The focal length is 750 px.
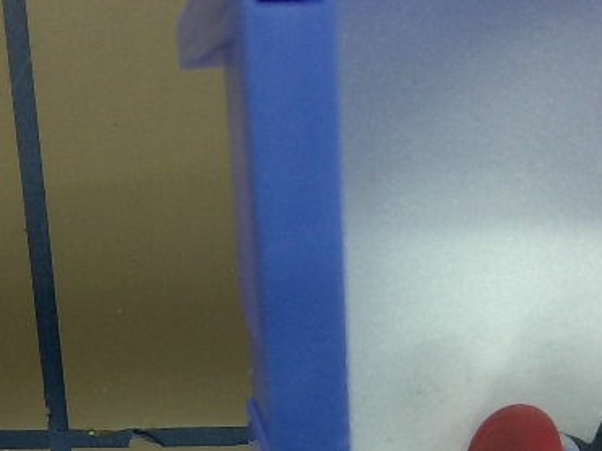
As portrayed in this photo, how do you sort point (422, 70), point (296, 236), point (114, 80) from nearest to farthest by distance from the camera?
point (296, 236) < point (422, 70) < point (114, 80)

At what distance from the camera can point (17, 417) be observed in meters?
0.355

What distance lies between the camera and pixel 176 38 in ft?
1.048

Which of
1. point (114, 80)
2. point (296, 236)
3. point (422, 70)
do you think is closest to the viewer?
point (296, 236)

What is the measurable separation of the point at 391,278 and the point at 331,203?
0.509ft

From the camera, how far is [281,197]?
0.302ft

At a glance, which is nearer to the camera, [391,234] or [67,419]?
[391,234]

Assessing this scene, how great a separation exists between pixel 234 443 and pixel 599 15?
241 mm

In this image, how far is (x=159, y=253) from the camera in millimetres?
344

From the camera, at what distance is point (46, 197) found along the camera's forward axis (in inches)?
13.37

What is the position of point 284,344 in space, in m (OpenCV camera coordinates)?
(-0.002, 0.016, 0.097)

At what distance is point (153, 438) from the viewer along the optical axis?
357 millimetres

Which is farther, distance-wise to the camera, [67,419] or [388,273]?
[67,419]

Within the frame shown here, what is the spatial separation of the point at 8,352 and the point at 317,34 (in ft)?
1.011

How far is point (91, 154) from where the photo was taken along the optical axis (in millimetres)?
337

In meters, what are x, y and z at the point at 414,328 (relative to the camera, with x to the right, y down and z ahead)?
(0.037, 0.034, 0.248)

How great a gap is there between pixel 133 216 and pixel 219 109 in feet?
0.205

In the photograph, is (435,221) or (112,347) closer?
(435,221)

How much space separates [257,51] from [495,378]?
0.194 metres

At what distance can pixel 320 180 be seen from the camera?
92mm

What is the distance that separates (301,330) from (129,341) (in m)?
0.269

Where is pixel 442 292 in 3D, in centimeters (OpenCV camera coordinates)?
(4.6, 2.2, 24.8)

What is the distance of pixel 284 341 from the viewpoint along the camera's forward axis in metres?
0.097
